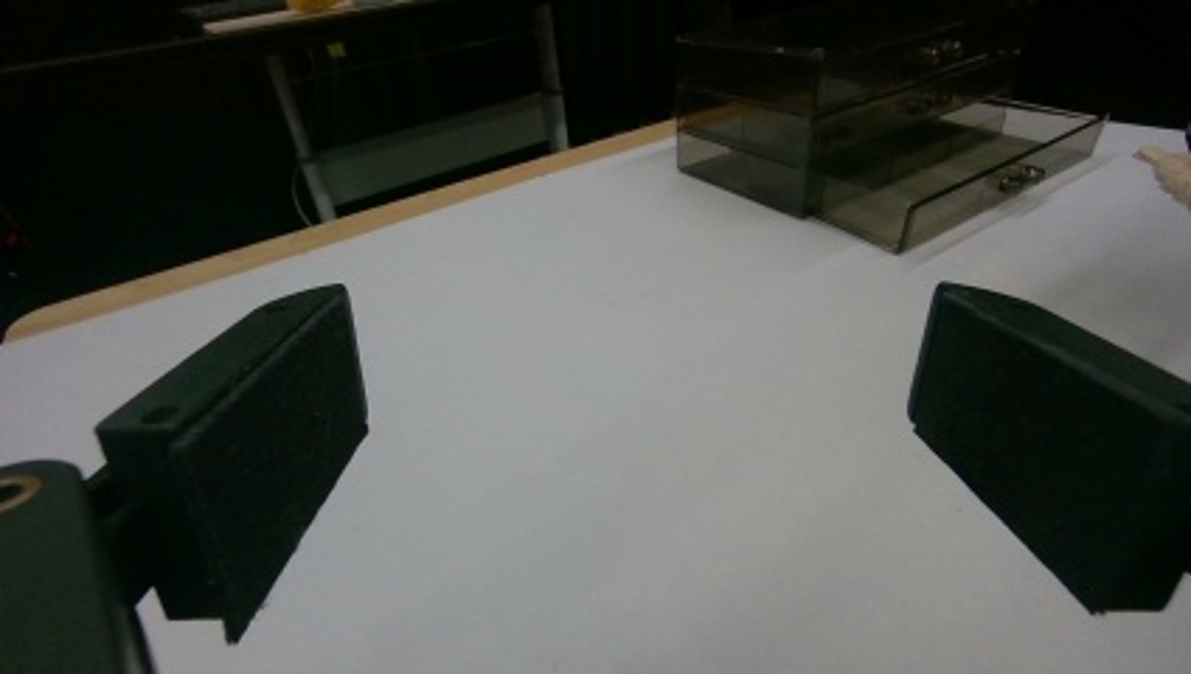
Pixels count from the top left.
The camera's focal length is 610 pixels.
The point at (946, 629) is 0 cm above the work surface.
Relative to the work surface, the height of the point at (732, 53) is 10 cm.
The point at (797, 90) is 8 cm above the work surface.
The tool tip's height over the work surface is 13 cm.
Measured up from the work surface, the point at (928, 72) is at 7 cm.
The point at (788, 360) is 0 cm above the work surface.
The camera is 19 cm above the work surface.
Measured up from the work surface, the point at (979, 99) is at 4 cm.
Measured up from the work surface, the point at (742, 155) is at 3 cm.
